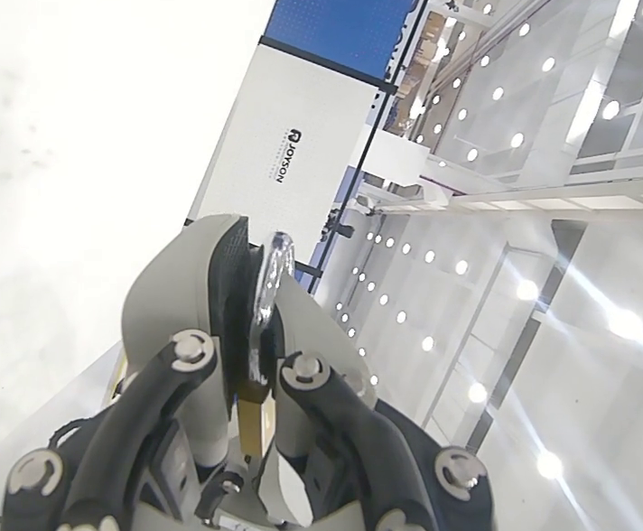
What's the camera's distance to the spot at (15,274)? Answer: 27.3 centimetres
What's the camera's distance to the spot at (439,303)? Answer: 1113.9 centimetres
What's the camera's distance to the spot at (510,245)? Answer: 999.5 centimetres
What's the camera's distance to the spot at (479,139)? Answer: 1045.9 centimetres
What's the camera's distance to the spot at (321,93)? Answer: 302.8 centimetres
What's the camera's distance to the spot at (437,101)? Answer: 1169.9 centimetres
